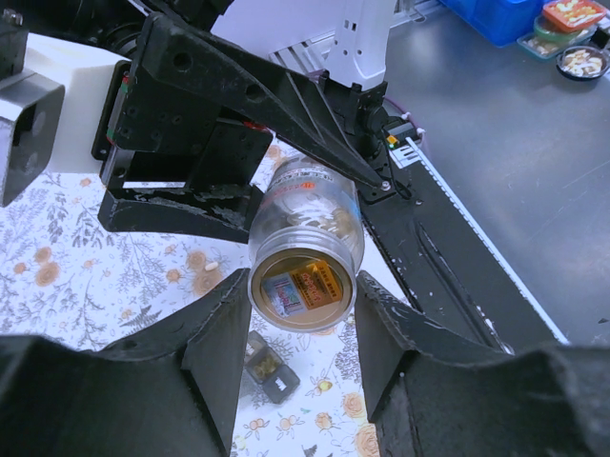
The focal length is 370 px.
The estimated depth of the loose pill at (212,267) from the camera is 53.5 centimetres.
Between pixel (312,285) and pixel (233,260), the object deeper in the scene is pixel (233,260).
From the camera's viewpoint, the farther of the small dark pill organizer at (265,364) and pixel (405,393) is the small dark pill organizer at (265,364).
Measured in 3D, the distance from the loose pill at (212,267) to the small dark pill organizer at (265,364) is 16.7 centimetres.
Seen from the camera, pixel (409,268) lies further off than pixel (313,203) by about 34.2 centimetres.
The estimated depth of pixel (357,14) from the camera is 39.8 centimetres.
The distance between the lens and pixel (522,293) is 45.3 centimetres.
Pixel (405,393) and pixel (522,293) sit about 45.4 centimetres from each other.
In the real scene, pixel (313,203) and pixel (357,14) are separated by 33.8 centimetres, point to point.
